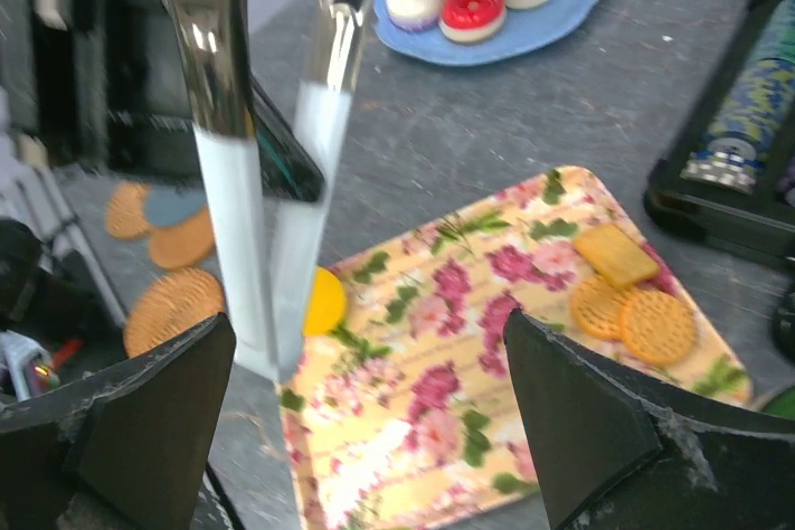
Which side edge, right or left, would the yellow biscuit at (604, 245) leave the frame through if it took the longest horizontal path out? Left.
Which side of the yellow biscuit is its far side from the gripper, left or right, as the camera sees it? Right.
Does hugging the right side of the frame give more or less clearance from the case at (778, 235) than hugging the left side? Less.
